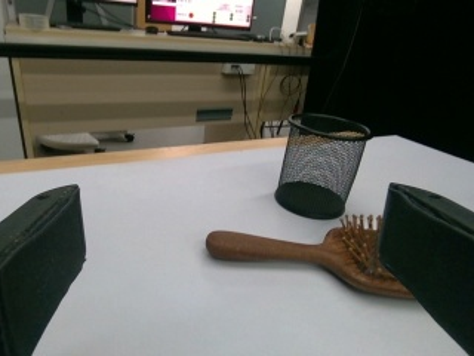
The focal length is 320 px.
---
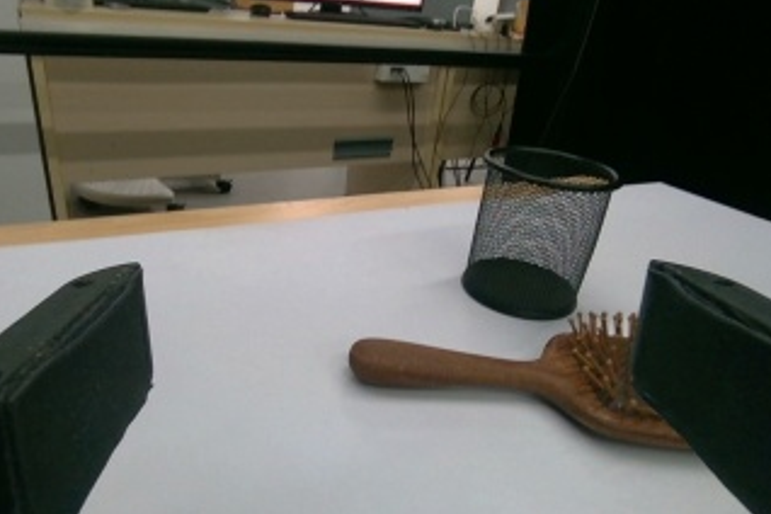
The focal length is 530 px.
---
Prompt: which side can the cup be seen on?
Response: right

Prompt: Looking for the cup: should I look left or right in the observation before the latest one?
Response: right

